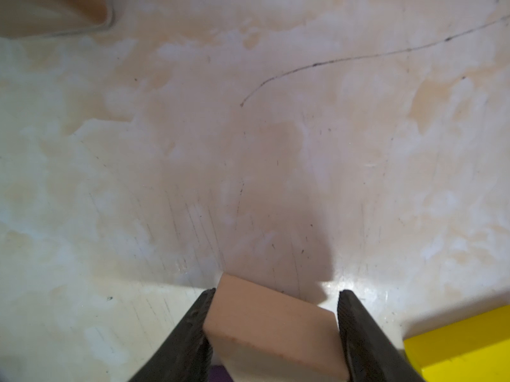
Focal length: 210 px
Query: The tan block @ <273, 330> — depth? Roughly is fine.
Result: It's 8 centimeters away.
